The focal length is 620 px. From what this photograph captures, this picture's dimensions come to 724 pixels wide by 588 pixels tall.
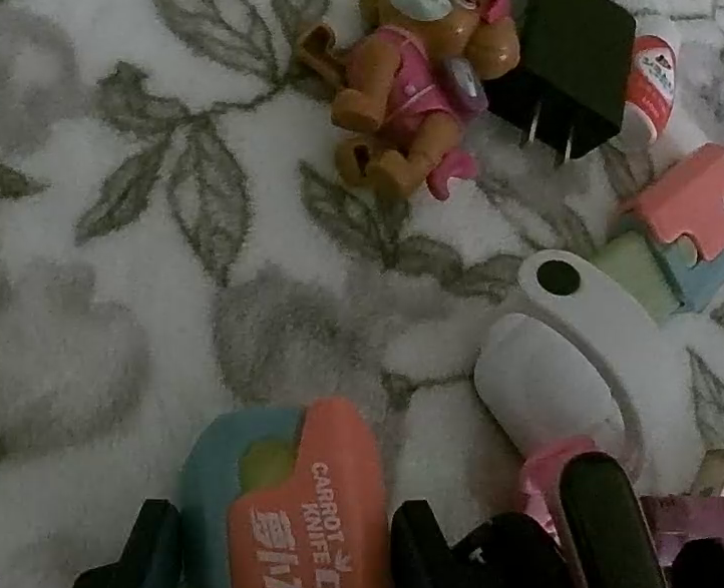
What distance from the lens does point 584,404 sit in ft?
0.415

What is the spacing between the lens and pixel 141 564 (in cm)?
8.9

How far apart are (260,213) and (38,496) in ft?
0.275

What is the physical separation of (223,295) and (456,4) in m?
0.098

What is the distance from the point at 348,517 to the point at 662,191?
142 millimetres

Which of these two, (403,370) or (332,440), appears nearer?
(332,440)

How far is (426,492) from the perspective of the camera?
0.144 metres

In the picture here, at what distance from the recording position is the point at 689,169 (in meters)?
0.186

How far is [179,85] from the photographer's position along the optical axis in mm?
150

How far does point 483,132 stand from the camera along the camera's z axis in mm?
179

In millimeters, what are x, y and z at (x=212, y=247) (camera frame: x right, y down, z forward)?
(-35, -11, 141)

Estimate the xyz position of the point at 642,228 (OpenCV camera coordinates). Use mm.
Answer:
(86, -21, 175)

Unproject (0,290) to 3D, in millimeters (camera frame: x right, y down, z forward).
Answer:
(-81, -2, 122)

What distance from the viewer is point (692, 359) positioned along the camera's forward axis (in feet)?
0.622

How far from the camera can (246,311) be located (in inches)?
5.52

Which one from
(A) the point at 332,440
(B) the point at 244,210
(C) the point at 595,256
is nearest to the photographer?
(A) the point at 332,440

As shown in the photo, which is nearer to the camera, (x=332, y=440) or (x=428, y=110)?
(x=332, y=440)

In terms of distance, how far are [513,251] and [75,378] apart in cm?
11.9

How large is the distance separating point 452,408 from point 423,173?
58mm

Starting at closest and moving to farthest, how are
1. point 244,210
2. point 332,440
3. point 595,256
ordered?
point 332,440, point 244,210, point 595,256

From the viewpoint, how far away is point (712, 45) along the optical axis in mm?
232

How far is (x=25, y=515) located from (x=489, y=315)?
0.125m
